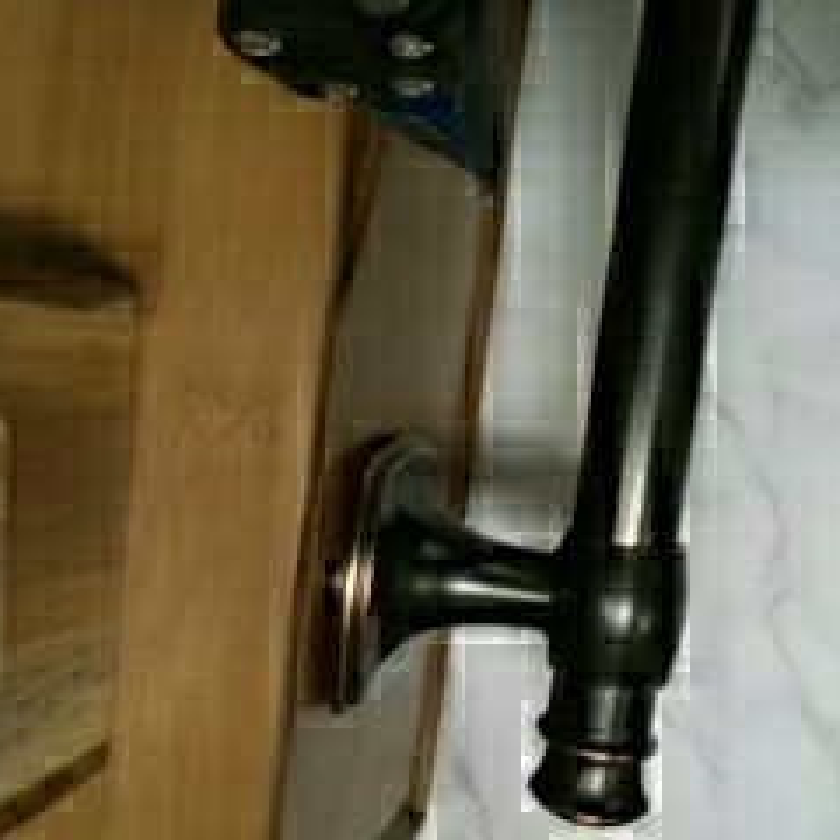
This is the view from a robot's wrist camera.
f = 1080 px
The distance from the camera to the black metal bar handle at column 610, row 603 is 20 centimetres.
